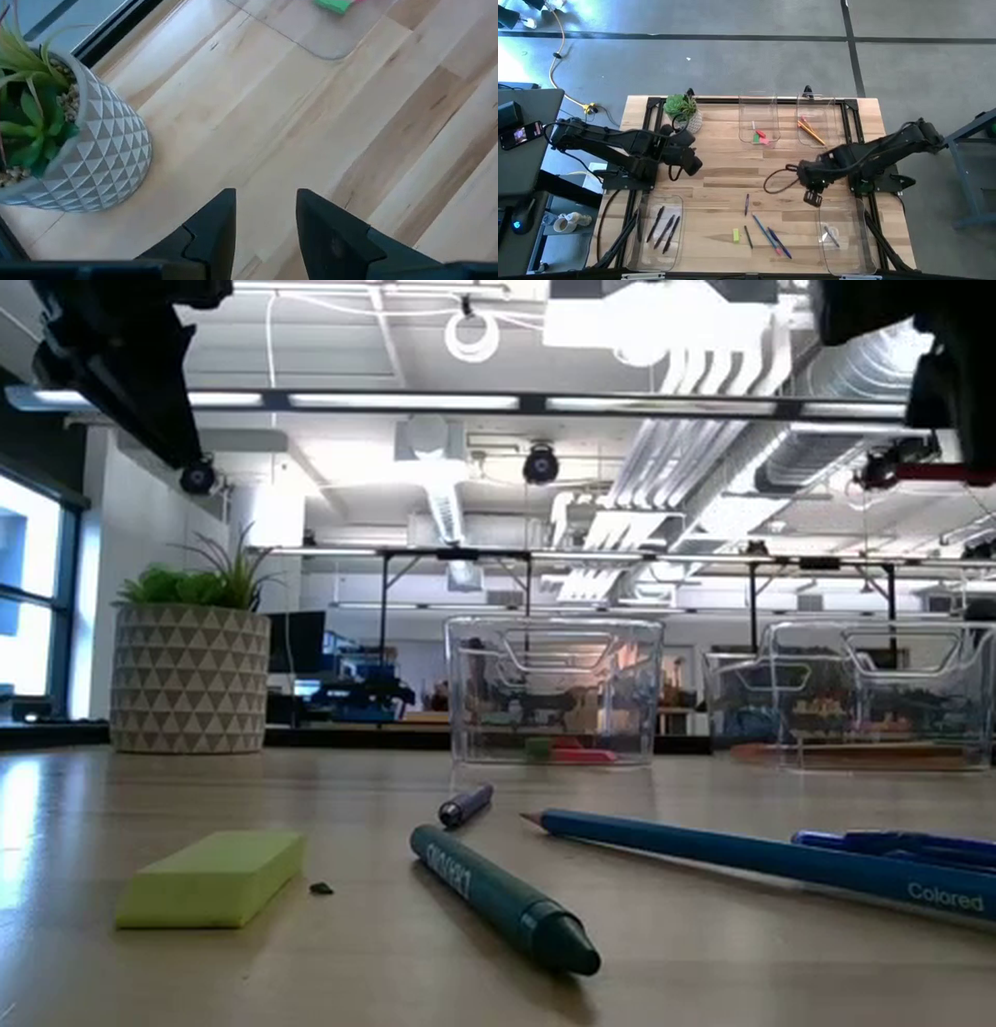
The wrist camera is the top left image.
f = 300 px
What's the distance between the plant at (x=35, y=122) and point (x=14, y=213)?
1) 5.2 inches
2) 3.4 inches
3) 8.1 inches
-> 3)
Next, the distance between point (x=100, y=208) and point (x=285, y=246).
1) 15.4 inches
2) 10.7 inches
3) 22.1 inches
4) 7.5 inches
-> 4)
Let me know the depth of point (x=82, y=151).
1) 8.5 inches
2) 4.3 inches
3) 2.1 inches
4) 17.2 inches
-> 1)
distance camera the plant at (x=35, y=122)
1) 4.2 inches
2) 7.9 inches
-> 2)
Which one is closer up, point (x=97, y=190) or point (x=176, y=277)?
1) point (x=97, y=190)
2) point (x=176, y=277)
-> 2)
